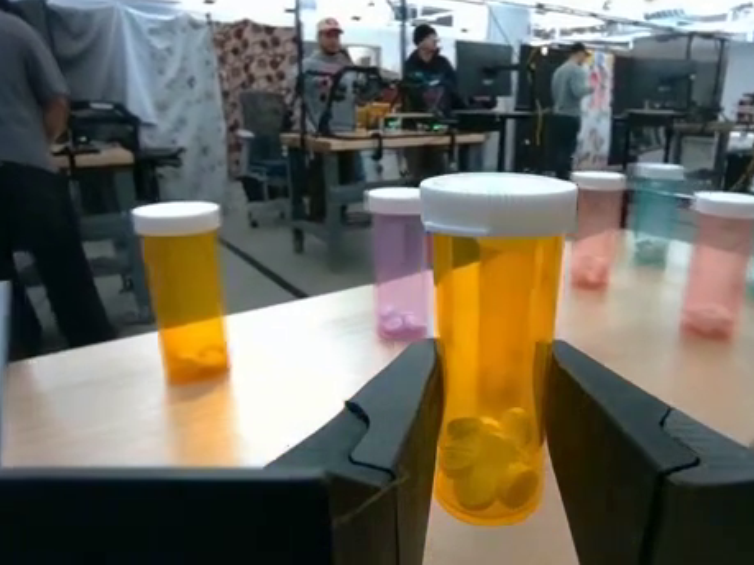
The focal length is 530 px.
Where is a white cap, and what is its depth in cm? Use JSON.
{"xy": [477, 204], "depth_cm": 8.5}
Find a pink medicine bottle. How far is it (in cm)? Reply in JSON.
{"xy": [393, 202], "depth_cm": 21.3}
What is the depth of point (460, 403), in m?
0.098
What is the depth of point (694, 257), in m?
0.237
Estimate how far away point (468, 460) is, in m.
0.100
